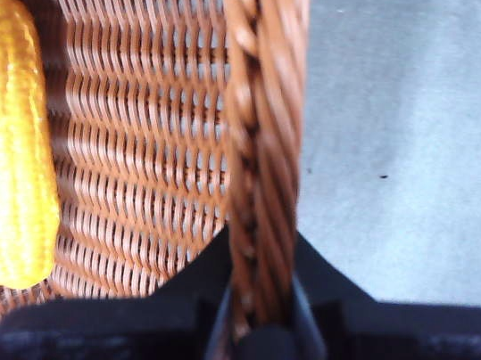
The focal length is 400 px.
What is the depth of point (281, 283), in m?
0.092
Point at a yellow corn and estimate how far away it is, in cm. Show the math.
Position in the image: (6, 137)
Edges: (15, 0), (15, 289)
Size in the image = 289 - 0 = 289 px
Real size: about 14.2 cm
Depth = focal length * real size / size in the image = 400 * 14.2 / 289 = 19.7 cm
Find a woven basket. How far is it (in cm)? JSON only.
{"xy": [132, 110], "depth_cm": 18.6}
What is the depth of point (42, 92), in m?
0.197
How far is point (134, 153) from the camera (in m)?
0.190
